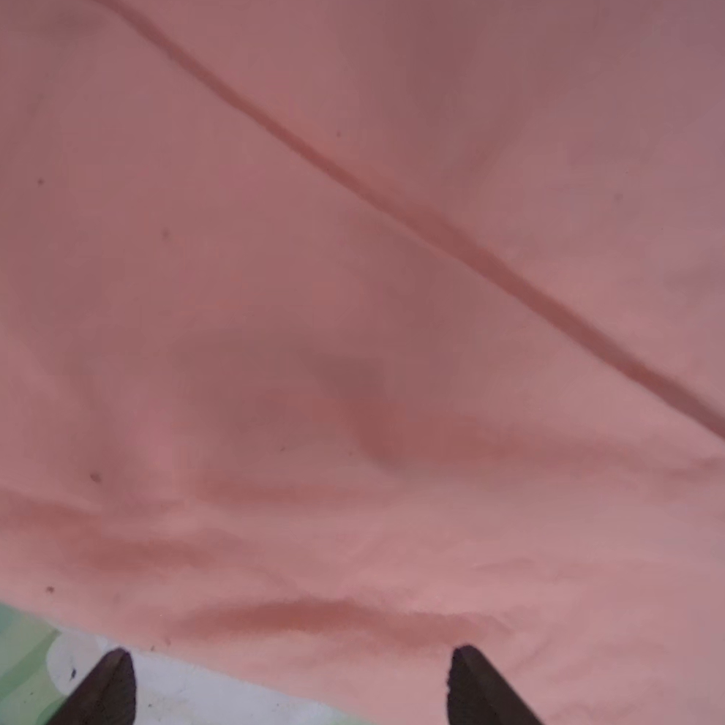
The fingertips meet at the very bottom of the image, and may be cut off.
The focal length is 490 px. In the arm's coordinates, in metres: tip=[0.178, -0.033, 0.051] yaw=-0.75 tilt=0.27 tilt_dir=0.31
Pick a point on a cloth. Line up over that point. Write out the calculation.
Cloth: pixel (378, 280)
Where the gripper would land: (268, 556)
Gap right in the picture: about 0.029 m
Gap up in the picture: about 0.070 m
Picture right, in the arm's axes = (cos(yaw), sin(yaw)) = (cos(-0.75), sin(-0.75)) = (0.732, -0.682)
Picture up, in the arm's axes = (-sin(yaw), cos(yaw)) = (0.682, 0.732)
Move = gap right * picture right + gap up * picture up = 0.029 * (0.732, -0.682) + 0.070 * (0.682, 0.732) = (0.069, 0.031) m
Goal = tip + move = (0.178, -0.033) + (0.069, 0.031) = (0.247, -0.002) m
Distance to move = sqrt(0.069^2 + 0.031^2) = 0.076 m
Lined up before moving (within 0.02 m)? 0.076 >= 0.02, so no
